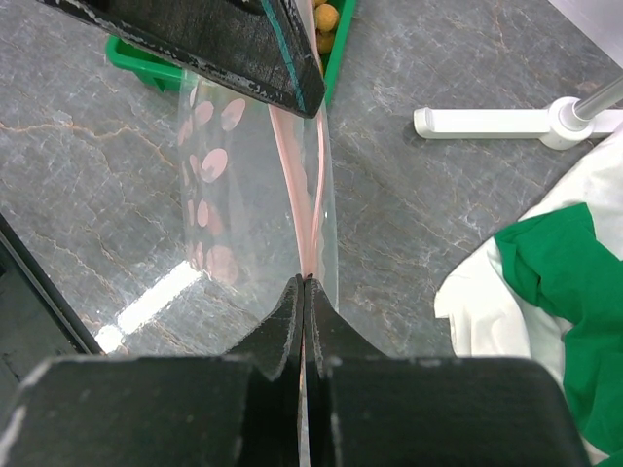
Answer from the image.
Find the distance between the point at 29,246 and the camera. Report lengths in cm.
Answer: 42.2
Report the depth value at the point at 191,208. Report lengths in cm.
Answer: 43.0
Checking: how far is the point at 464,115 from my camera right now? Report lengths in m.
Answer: 0.444
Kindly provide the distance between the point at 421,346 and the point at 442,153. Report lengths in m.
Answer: 0.228
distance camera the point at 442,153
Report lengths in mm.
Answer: 458
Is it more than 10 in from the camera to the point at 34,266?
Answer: yes
